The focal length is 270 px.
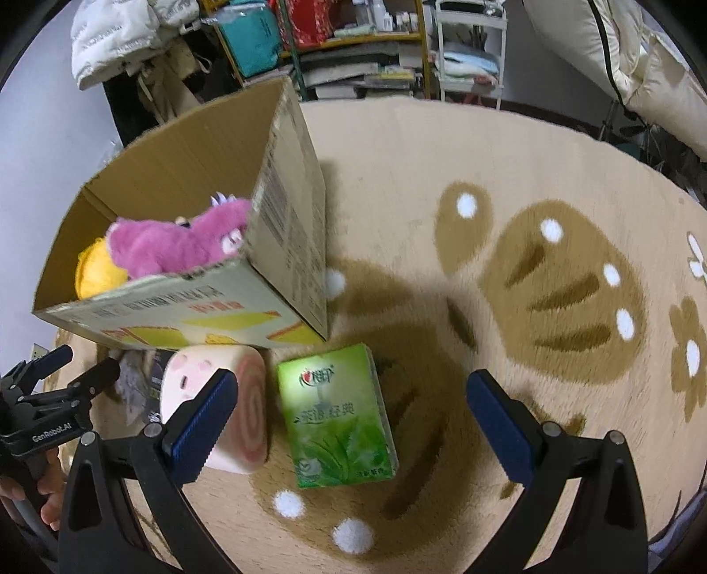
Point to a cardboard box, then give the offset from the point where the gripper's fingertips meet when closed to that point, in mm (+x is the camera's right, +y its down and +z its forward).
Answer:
[292, 207], offset (-31, -79, -2)

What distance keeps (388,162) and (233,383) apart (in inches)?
9.13

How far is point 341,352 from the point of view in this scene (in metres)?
0.141

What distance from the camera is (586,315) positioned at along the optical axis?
0.477ft

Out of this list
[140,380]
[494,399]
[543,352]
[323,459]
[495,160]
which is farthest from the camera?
[495,160]

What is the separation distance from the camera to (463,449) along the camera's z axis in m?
0.132

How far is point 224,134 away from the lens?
0.161m

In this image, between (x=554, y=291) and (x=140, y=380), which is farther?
(x=140, y=380)

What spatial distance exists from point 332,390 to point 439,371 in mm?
66

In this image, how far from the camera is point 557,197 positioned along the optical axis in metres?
0.191

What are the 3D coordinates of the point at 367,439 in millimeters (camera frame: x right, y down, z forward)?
(7, 72, 121)

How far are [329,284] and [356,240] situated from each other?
4.1cm

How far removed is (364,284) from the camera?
188 mm

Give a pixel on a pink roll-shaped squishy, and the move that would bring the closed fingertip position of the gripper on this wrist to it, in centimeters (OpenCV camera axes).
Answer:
(251,408), offset (-6.0, 3.1, 1.3)

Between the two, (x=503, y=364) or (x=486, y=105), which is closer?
(x=503, y=364)

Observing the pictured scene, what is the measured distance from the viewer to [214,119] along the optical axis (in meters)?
0.147

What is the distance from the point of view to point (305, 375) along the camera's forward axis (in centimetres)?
14.0

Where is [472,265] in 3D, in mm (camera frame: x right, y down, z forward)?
(84, -20, 179)

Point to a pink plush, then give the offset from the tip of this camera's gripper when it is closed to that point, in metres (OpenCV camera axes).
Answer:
(176, 247), offset (-0.086, -0.059, -0.018)

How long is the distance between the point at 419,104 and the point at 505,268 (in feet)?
0.883

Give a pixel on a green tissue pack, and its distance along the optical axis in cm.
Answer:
(337, 410), 12.9 cm

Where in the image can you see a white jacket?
(128, 30)
